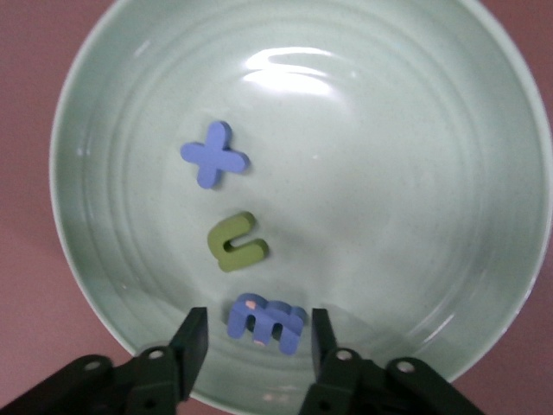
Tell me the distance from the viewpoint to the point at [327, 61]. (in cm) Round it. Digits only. 14
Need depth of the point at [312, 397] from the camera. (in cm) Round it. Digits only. 9
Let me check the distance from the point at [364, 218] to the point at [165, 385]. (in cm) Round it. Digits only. 10
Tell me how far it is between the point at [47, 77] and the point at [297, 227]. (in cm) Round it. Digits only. 14
